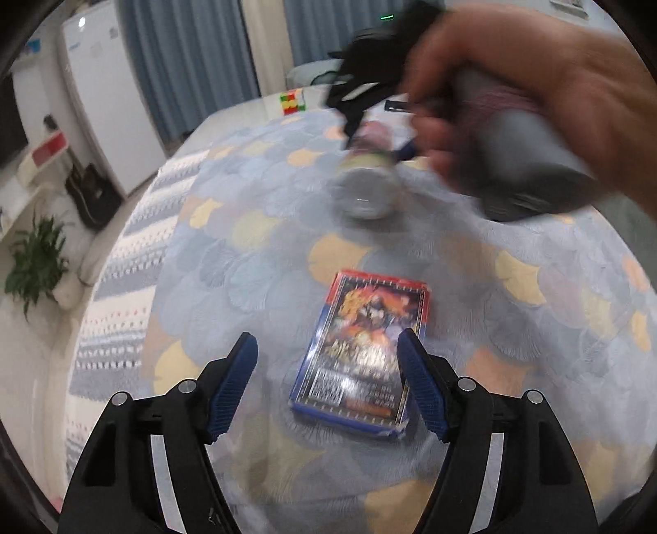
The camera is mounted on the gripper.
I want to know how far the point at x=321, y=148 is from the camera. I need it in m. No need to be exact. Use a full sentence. The distance between the camera and the point at x=321, y=148 comes out to 0.33 metres.
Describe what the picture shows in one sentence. A gripper reaches toward a small illustrated card box on a cloth-covered table, while a hand holds a dark grey object above the table and a room with a plant and a white fridge-like unit is visible behind.
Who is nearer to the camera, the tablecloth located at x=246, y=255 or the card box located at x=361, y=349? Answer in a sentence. Depth-wise, of the tablecloth located at x=246, y=255 and the card box located at x=361, y=349, the nearer is the card box.
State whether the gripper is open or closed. Open
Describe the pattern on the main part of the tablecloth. It has overlapping rounded, petal-like shapes in grey-blue, yellow and orange tones.
